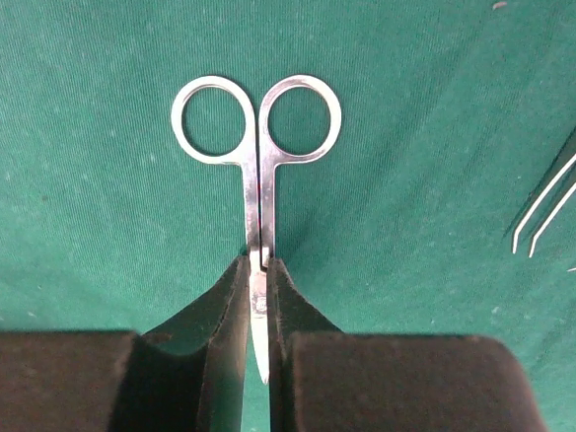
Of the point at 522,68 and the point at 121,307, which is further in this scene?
the point at 121,307

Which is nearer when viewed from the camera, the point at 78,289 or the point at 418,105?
the point at 418,105

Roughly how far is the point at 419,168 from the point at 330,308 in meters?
0.067

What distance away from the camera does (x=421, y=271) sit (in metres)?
0.153

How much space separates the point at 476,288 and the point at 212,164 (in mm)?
116

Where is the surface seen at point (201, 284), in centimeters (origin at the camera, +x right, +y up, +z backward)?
(-3.4, -2.7, -15.2)

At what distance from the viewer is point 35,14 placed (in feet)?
0.352

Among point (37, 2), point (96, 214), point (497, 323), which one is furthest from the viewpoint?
point (497, 323)

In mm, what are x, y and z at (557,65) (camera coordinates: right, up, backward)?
(83, 46, -119)

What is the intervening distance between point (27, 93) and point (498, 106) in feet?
0.490

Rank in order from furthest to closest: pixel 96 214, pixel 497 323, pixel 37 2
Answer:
1. pixel 497 323
2. pixel 96 214
3. pixel 37 2

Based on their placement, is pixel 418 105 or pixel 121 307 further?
pixel 121 307

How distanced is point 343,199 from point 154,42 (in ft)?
0.258

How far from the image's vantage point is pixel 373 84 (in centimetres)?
12.0

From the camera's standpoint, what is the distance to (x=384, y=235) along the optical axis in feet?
0.473

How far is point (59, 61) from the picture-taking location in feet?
0.370

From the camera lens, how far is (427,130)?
12.7 cm

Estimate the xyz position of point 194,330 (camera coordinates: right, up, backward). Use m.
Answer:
(-0.019, -0.024, -0.078)

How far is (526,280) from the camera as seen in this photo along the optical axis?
0.156 meters

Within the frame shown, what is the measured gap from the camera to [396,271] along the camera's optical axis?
15.2 cm

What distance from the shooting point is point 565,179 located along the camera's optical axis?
0.446ft

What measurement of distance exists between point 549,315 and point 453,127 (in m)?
0.099

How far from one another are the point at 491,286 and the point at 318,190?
84mm
